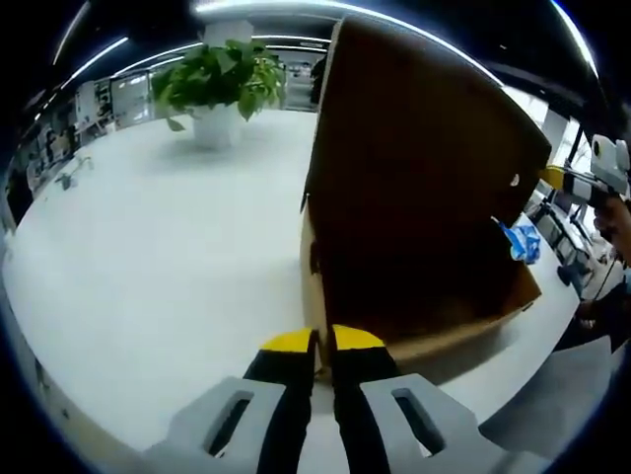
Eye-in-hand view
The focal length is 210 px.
Looking at the spot at 277,97 and the spot at 191,166, the camera sits closer to the spot at 191,166.
The distance between the lens and the spot at 266,200 is 331mm.
The distance between the camera and the spot at 209,371 comes out to 140mm.
Along the camera's viewing axis, the spot at 189,201 is 302mm out.
The spot at 223,366 is at a depth of 147mm.
Measured from the camera, the spot at 218,155 is 441mm away.
